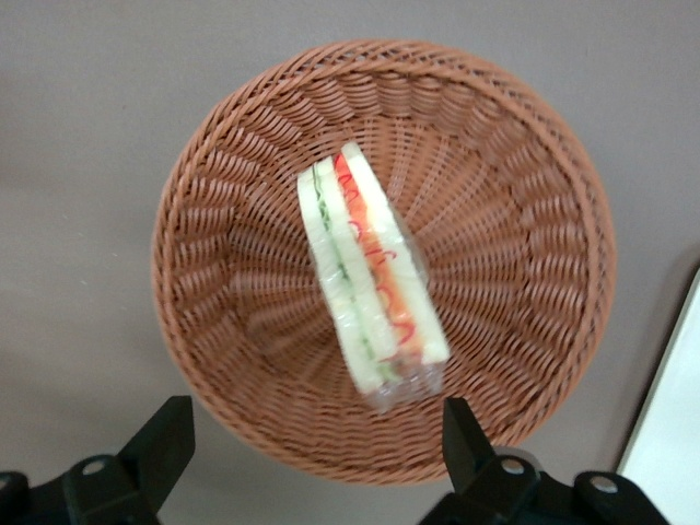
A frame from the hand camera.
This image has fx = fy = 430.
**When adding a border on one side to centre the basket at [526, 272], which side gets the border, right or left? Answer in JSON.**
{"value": "right"}

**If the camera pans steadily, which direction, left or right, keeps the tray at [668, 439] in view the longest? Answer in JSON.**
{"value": "right"}

